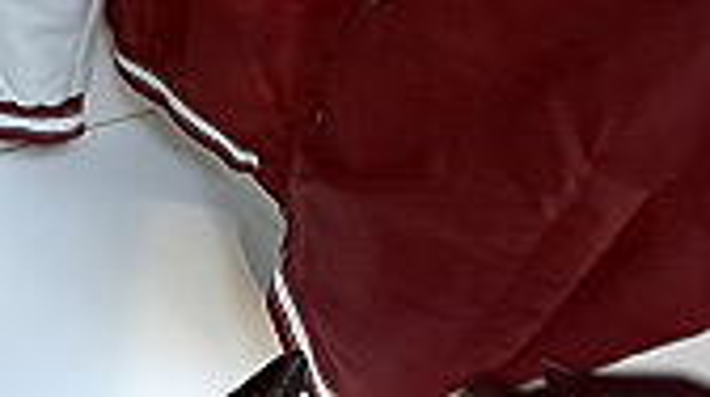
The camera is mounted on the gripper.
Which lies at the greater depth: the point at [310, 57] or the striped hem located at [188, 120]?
the striped hem located at [188, 120]

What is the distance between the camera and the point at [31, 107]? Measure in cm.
32.3 cm

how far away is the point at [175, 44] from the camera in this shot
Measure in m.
0.360 m

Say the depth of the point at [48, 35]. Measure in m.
0.276 m

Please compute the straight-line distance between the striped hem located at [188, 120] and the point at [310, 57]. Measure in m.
0.160 m

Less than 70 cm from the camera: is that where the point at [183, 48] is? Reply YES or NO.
YES

